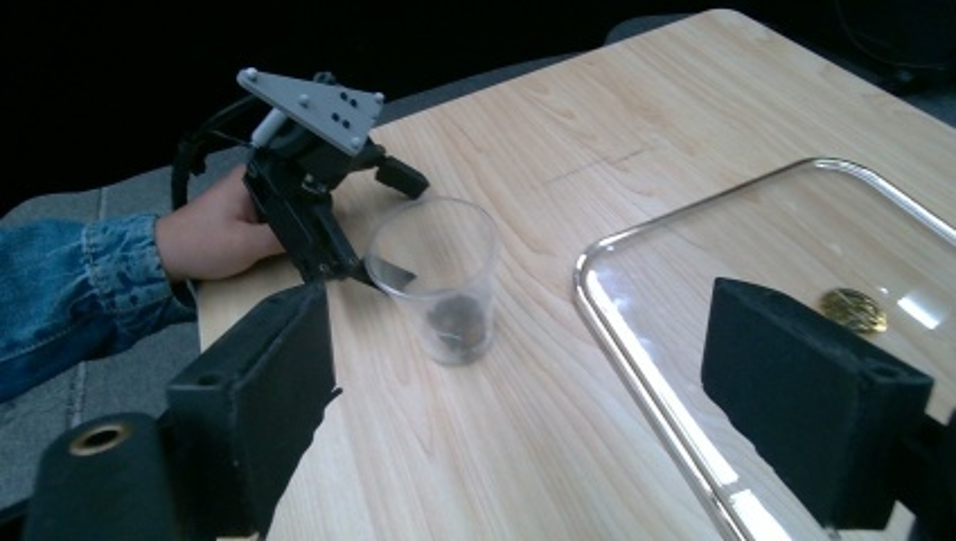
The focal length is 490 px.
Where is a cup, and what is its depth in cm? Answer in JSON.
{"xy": [447, 296], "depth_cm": 25.3}
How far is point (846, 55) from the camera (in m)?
1.39
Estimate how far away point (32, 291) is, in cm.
30.5
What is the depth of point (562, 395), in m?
0.30
